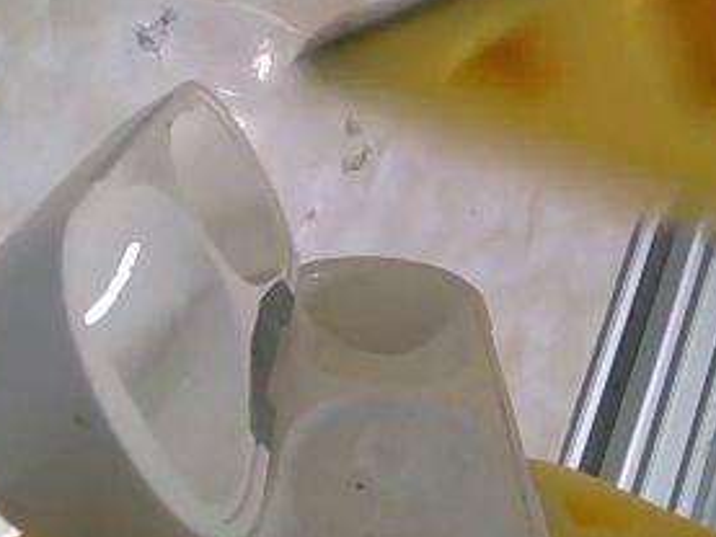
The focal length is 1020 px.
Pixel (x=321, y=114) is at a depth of 29 centimeters.
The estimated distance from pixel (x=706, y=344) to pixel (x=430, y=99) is 40 centimeters.
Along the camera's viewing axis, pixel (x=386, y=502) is 7 centimeters out.
